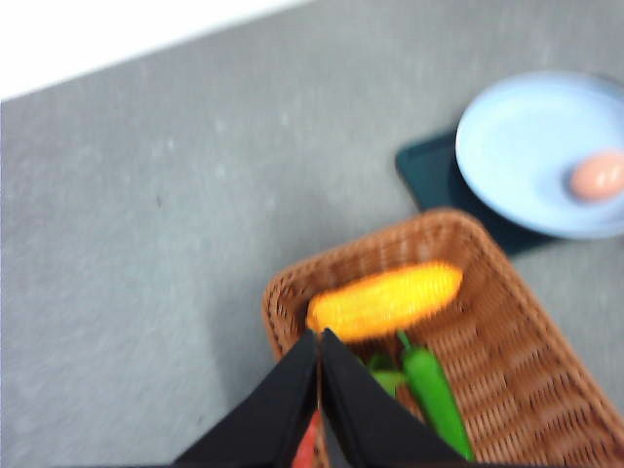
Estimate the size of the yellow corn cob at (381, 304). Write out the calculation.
True size ≈ 13.4 cm
Edges: (307, 324), (460, 283)
Size in pixels = √((460 - 307)² + (324 - 283)²) = 158 px
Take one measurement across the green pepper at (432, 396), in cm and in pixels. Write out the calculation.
True size ≈ 2.6 cm
Edges: (418, 403), (451, 389)
Size in pixels = √((451 - 418)² + (403 - 389)²) = 36 px
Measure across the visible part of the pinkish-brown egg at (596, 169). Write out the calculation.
True size ≈ 4.8 cm
Edges: (596, 152), (596, 200)
Size in pixels = 200 - 152 = 48 px
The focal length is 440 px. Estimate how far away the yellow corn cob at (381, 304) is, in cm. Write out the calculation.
Depth = focal length · true size / size in pixels = 440 · 13.4 / 158 = 37.3 cm
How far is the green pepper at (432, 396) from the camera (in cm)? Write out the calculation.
Depth = focal length · true size / size in pixels = 440 · 2.6 / 36 = 31.8 cm
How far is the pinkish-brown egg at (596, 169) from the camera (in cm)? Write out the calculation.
Depth = focal length · true size / size in pixels = 440 · 4.8 / 48 = 44.0 cm
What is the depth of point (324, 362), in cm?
10.6
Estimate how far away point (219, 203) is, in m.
0.51
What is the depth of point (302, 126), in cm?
56.1
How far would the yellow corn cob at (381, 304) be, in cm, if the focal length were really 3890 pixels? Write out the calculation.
Depth = focal length · true size / size in pixels = 3890 · 13.4 / 158 = 329.9 cm
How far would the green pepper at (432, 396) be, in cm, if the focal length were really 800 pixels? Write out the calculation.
Depth = focal length · true size / size in pixels = 800 · 2.6 / 36 = 57.8 cm
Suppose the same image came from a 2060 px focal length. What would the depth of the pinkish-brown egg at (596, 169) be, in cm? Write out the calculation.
Depth = focal length · true size / size in pixels = 2060 · 4.8 / 48 = 206.0 cm
